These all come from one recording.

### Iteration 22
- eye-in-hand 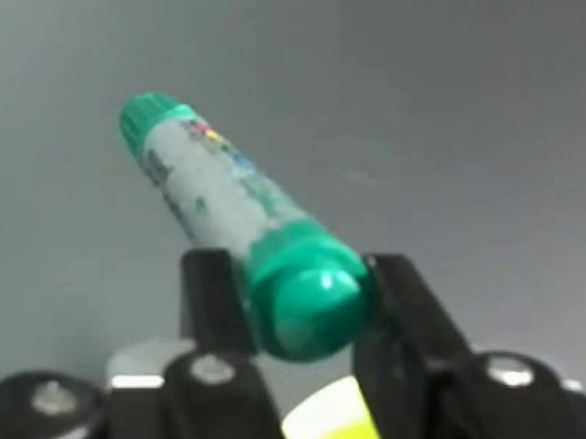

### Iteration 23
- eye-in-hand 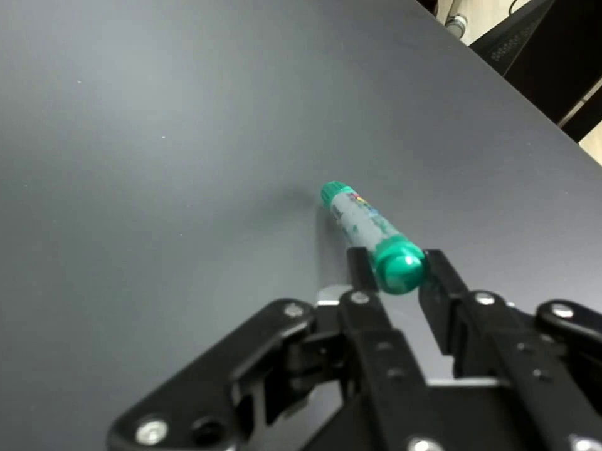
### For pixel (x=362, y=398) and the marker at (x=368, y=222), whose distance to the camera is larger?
The marker at (x=368, y=222).

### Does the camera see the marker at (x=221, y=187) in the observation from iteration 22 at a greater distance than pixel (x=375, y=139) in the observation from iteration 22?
No.

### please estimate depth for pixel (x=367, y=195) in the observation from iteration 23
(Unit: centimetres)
28.5 cm.

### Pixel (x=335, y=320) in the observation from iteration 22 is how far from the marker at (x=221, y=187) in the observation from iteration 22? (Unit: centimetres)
4.2 cm.

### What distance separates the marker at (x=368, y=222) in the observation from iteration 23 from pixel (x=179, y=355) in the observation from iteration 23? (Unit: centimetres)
12.1 cm.

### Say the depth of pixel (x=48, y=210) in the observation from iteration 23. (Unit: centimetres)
26.4 cm.

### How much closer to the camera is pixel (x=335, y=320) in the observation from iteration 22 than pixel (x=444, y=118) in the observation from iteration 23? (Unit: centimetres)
15.3 cm.

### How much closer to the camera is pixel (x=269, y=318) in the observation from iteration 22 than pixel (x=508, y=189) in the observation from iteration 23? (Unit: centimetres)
13.2 cm.

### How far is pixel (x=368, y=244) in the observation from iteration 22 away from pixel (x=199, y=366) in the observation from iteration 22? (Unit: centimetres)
25.2 cm.

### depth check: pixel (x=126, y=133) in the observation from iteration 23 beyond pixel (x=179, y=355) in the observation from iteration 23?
Yes.

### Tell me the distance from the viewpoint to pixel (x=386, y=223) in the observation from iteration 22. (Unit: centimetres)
38.2 cm.

